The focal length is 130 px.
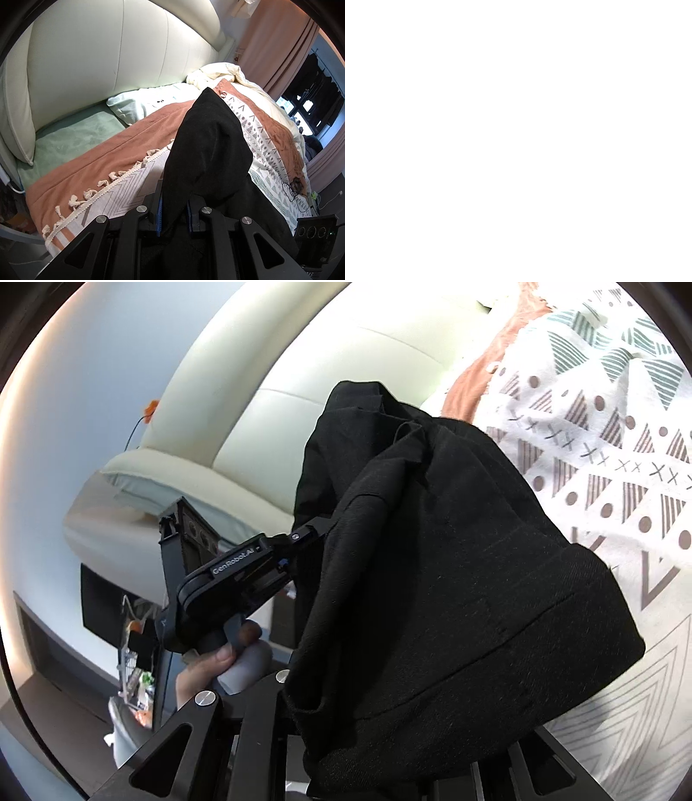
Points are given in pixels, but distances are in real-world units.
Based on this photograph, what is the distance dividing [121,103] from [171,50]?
1.044 ft

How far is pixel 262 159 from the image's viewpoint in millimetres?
622

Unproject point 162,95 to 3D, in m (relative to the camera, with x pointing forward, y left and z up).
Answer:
(0.447, 0.040, 0.192)

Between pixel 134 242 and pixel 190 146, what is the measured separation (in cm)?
7.9

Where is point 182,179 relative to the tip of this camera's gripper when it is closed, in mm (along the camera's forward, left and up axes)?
(-34, -7, 12)

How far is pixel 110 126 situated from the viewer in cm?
35.7

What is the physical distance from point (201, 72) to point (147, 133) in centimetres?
73.0

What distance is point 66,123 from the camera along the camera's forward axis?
28.0 cm

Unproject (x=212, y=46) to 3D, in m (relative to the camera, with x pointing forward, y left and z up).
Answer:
(0.882, -0.356, 0.924)

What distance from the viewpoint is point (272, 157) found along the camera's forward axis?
0.638m

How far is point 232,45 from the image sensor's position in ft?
3.504

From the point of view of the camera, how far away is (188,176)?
3.82 inches

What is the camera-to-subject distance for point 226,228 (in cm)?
5.8

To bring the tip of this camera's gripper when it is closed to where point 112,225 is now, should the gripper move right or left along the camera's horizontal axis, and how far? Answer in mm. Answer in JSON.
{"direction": "left", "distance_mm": 36}

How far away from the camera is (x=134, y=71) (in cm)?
35.8

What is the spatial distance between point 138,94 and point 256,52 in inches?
59.83

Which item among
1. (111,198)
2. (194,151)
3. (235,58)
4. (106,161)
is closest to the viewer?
(194,151)

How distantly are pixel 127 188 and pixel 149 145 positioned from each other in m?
0.117

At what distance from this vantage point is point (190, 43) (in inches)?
21.45

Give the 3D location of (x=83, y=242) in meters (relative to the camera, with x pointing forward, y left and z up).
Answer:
(0.044, 0.046, -0.048)

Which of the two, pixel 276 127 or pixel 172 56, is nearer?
pixel 172 56

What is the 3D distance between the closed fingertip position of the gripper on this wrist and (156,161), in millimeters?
158

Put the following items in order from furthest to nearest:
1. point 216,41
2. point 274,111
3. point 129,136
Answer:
point 216,41
point 274,111
point 129,136

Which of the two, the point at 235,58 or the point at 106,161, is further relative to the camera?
the point at 235,58

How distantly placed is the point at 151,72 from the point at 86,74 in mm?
267

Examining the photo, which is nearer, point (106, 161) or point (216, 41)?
point (106, 161)

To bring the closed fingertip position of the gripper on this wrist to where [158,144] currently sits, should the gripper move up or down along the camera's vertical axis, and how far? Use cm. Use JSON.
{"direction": "up", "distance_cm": 4.6}
